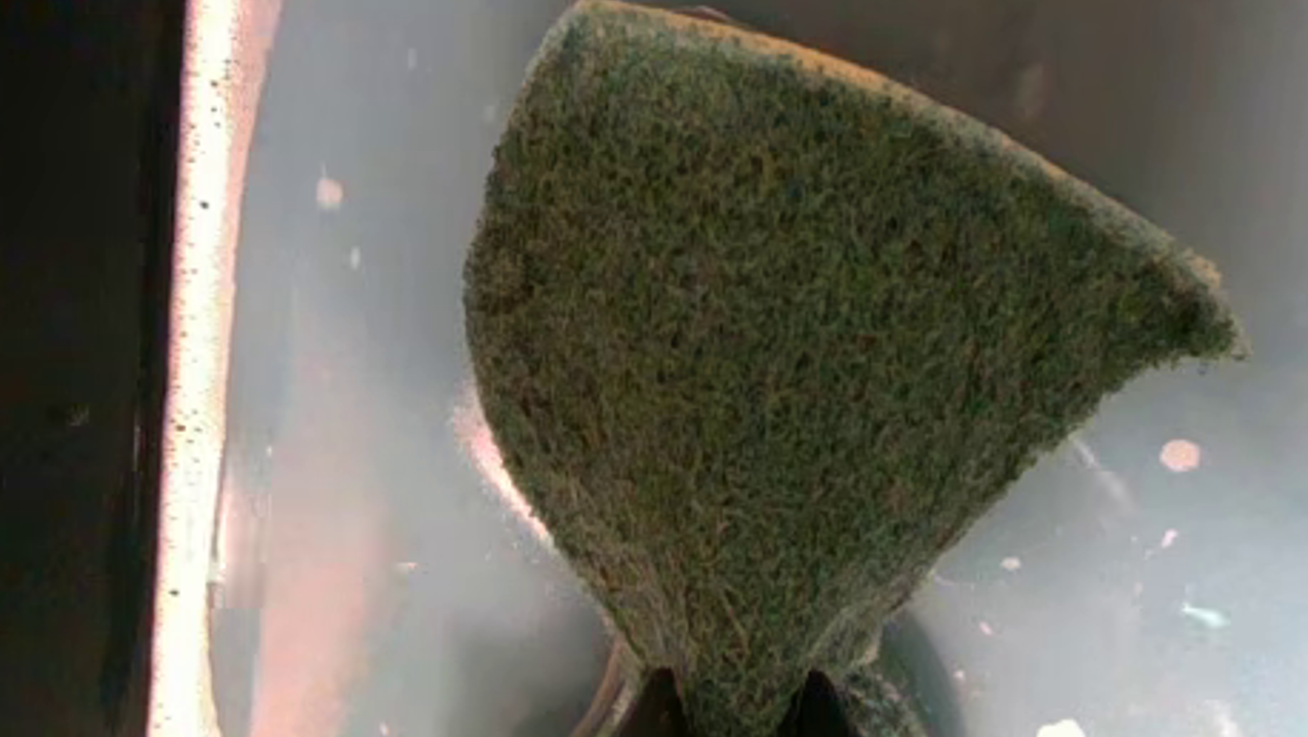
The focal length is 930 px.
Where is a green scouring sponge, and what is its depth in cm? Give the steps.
Pixel: (786, 367)
Endpoints: (538, 512), (970, 120)
Size in pixels = sqrt((970 - 538)**2 + (512 - 120)**2) = 583 px
Actual size ~ 5.5 cm
Distance = focal length * actual size / size in pixels = 930 * 5.5 / 583 = 8.8 cm
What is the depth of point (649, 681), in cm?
8.7
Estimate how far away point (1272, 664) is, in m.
0.114
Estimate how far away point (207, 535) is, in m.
0.116
